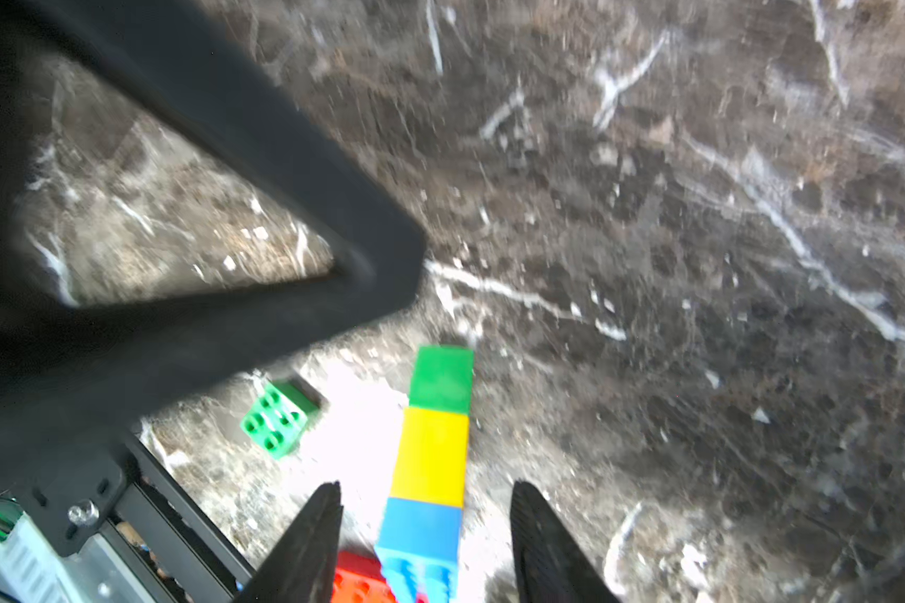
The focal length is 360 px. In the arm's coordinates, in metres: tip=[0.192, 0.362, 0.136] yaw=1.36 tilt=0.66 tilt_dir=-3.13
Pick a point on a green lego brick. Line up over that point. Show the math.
Green lego brick: at (443, 387)
Spot straight below the gripper: (459, 423)
Offset right in the picture ~ -0.006 m
Offset up in the picture ~ 0.022 m
Picture right, in the arm's axes = (cos(yaw), sin(yaw)) = (cos(1.36), sin(1.36)) = (0.209, 0.978)
Picture up, in the arm's axes = (-sin(yaw), cos(yaw)) = (-0.978, 0.209)
Move = offset right * picture right + offset up * picture up = -0.006 * (0.209, 0.978) + 0.022 * (-0.978, 0.209) = (-0.023, -0.001) m
Target = tip + move = (0.192, 0.362) + (-0.023, -0.001) = (0.169, 0.361) m
Length of the move = sqrt((-0.023)**2 + (-0.001)**2) = 0.023 m
Lined up already (within 0.02 m)? 0.023 >= 0.02, so no
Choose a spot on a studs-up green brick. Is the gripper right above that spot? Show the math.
Studs-up green brick: at (275, 422)
Spot straight below the gripper: (459, 423)
Offset right in the picture ~ -0.110 m
Offset up in the picture ~ 0.000 m
Picture right, in the arm's axes = (cos(yaw), sin(yaw)) = (cos(1.36), sin(1.36)) = (0.209, 0.978)
Picture up, in the arm's axes = (-sin(yaw), cos(yaw)) = (-0.978, 0.209)
Move = offset right * picture right + offset up * picture up = -0.110 * (0.209, 0.978) + 0.000 * (-0.978, 0.209) = (-0.023, -0.108) m
Target = tip + move = (0.192, 0.362) + (-0.023, -0.108) = (0.169, 0.254) m
Length of the move = sqrt((-0.023)**2 + (-0.108)**2) = 0.110 m
Lined up (within 0.02 m)? 0.110 >= 0.02, so no
